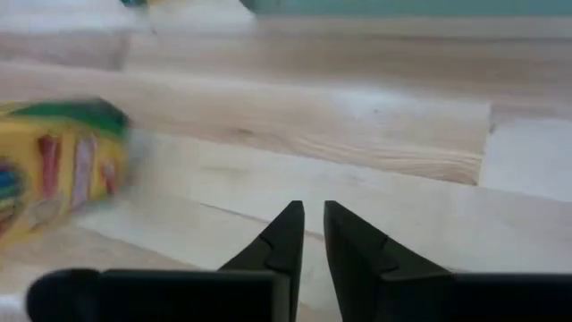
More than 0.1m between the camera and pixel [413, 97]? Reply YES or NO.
YES.
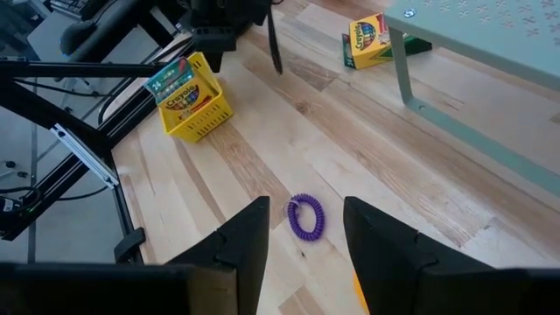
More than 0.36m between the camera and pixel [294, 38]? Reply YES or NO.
YES.
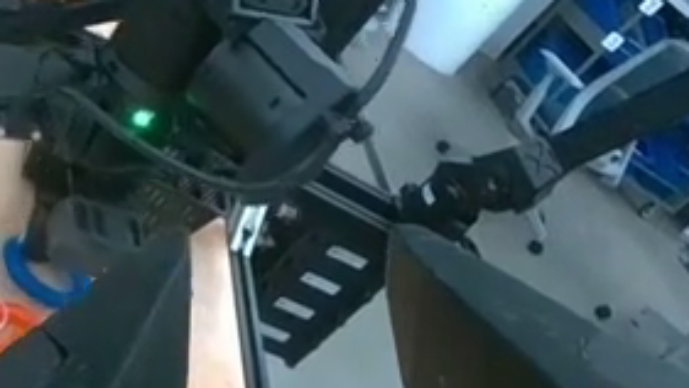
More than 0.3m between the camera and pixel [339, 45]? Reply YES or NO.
YES.
